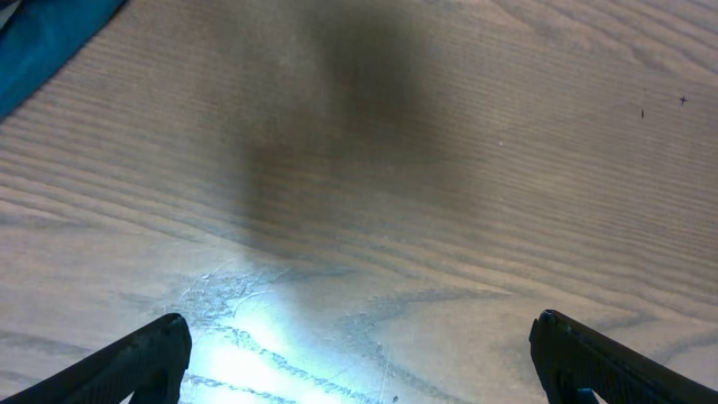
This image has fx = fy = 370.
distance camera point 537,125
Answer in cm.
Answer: 25.0 cm
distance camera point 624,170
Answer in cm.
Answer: 25.9 cm
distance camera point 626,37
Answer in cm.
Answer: 26.5 cm
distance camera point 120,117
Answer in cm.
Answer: 20.6 cm
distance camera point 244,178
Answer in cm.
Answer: 21.6 cm
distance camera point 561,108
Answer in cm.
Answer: 25.3 cm
